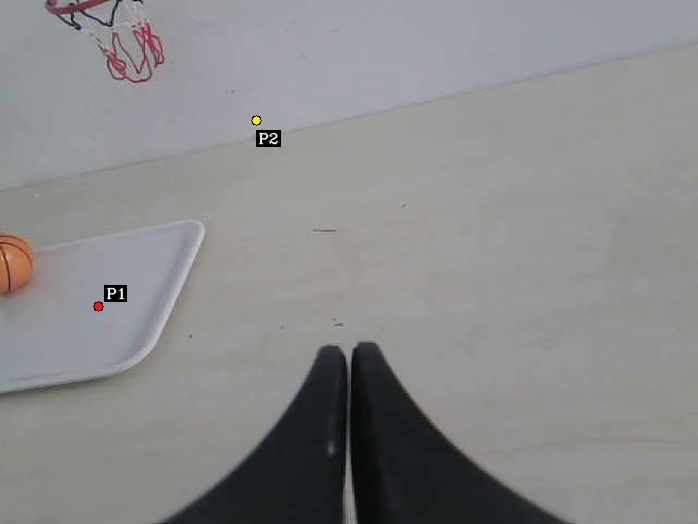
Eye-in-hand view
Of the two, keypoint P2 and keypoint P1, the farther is keypoint P2.
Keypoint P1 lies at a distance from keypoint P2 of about 29.7cm.
